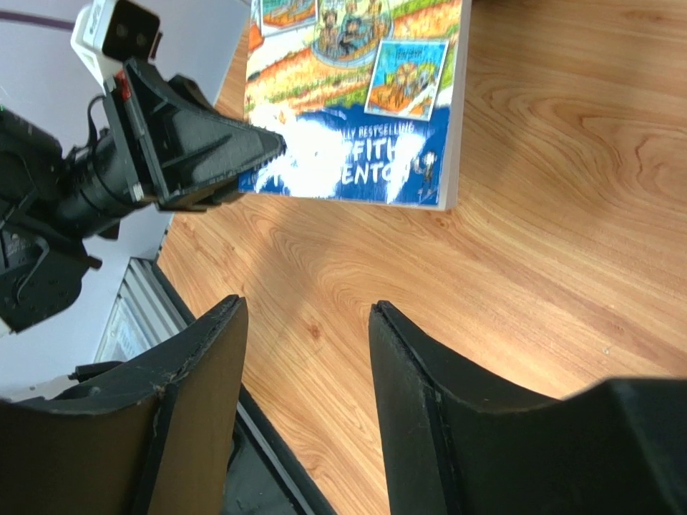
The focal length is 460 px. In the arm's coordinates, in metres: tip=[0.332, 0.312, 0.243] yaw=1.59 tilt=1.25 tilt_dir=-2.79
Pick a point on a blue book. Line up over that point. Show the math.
Blue book: pixel (358, 96)
Where the gripper would land: (547, 336)
Offset right in the image ≈ -0.033 m
Offset up in the image ≈ 0.125 m
Image right, in the arm's axes = (cos(yaw), sin(yaw)) = (cos(1.59), sin(1.59)) = (-0.019, 1.000)
Image up, in the arm's axes = (-sin(yaw), cos(yaw)) = (-1.000, -0.019)
Move = offset right * image right + offset up * image up = -0.033 * (-0.019, 1.000) + 0.125 * (-1.000, -0.019) = (-0.124, -0.035) m
Goal = tip + move = (0.332, 0.312) + (-0.124, -0.035) = (0.208, 0.277) m
Length of the move = sqrt((-0.124)^2 + (-0.035)^2) = 0.129 m
Already lined up (within 0.02 m)? 0.129 >= 0.02, so no
